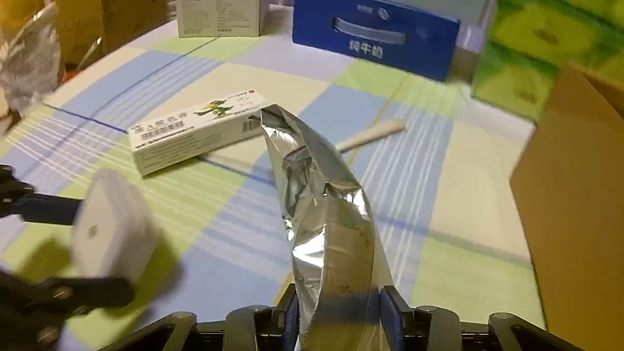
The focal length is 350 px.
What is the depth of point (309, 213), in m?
0.12
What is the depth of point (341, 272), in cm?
10.9
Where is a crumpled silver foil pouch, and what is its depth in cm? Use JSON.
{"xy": [330, 243], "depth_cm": 11.3}
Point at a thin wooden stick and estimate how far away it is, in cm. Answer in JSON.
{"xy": [372, 136], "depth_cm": 31.1}
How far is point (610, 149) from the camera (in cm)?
14.8
